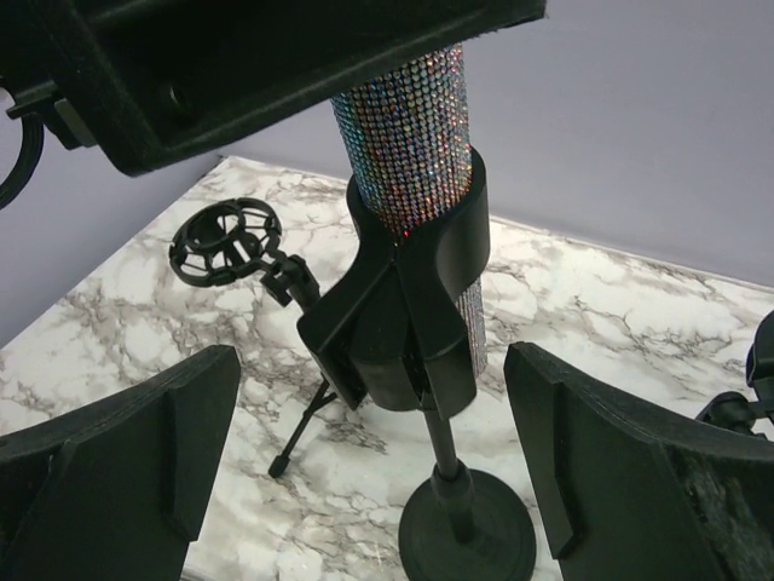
Operator: The mic at (402, 121): how far in front of the fingers, along the direction the hand points (cm)? Leave out the unit.
Robot: 4.1
Operator: How far should the hand move laterally to line up with the mic at (402, 121) (cm)? Leave out the unit. Use signs: + is right.
Robot: +1.0
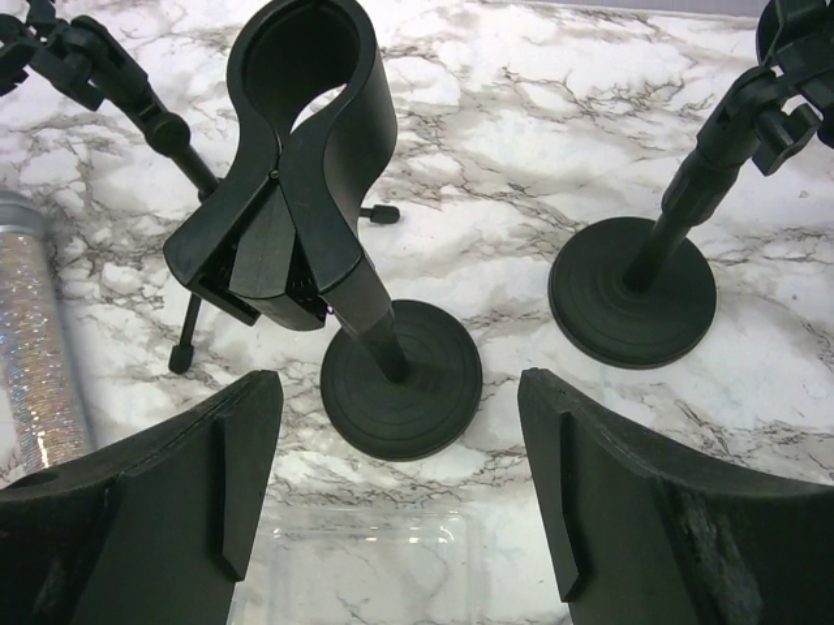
Operator: The stand at (632, 285): how far in front of the fingers, along the direction the hand points (cm)? Leave out the unit.
Robot: 14.9
Operator: How far should the hand move laterally to line up with the stand at (632, 285) (cm)? Leave out the unit. Positive means right.
Robot: +14.7
